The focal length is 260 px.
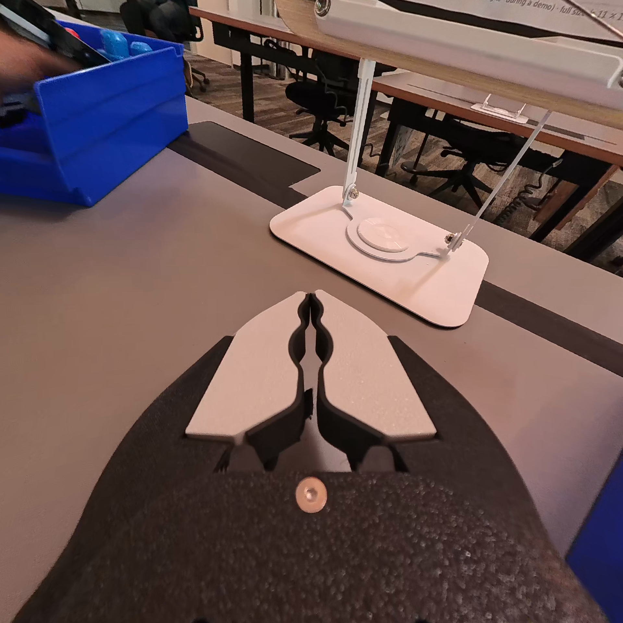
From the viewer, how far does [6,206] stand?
25.4cm

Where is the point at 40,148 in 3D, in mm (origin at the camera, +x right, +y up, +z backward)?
(-337, 203, -325)

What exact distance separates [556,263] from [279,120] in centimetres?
326.0

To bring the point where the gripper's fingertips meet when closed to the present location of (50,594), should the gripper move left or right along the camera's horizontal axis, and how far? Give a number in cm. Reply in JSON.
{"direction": "left", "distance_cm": 4.1}

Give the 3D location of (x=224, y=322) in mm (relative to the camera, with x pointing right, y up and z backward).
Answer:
(-68, -8, -204)

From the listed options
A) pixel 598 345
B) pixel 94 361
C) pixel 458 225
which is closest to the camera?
pixel 94 361

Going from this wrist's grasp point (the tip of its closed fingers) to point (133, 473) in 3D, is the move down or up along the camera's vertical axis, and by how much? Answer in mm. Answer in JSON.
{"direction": "down", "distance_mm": 43}

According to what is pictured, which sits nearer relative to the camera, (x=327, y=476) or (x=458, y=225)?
(x=327, y=476)

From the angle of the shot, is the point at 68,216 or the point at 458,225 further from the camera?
the point at 458,225

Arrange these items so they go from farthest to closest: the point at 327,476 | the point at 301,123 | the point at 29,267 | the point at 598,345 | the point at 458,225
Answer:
1. the point at 301,123
2. the point at 458,225
3. the point at 598,345
4. the point at 29,267
5. the point at 327,476

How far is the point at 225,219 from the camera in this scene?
0.29 m

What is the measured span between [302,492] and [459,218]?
0.42 m

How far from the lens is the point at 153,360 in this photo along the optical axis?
0.18 metres

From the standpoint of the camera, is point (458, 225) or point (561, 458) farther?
point (458, 225)

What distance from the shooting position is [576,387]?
210 mm

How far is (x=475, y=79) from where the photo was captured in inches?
6.67

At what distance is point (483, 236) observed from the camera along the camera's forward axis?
348mm

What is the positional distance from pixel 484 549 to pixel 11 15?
45.6 centimetres

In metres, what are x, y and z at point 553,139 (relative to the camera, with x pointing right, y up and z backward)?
(0.930, 0.663, -1.005)

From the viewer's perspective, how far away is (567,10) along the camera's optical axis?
0.14 m

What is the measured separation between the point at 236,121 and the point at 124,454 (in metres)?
0.60

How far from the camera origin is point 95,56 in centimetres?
27.8

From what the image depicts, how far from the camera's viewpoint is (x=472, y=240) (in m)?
0.34

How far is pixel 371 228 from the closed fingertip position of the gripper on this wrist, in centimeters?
18.8

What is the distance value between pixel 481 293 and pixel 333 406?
0.27 m

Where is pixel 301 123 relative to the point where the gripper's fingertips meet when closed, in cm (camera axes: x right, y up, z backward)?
(-11.2, 205.5, -272.4)

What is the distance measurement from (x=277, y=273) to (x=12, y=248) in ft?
0.73
